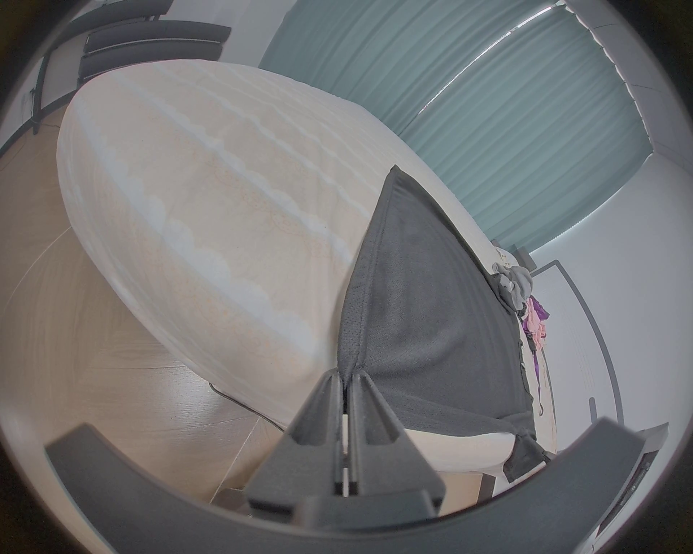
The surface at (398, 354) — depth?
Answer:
approx. 12.7 cm
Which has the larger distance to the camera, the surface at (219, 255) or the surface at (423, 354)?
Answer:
the surface at (423, 354)
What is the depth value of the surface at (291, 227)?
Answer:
approx. 13.0 cm
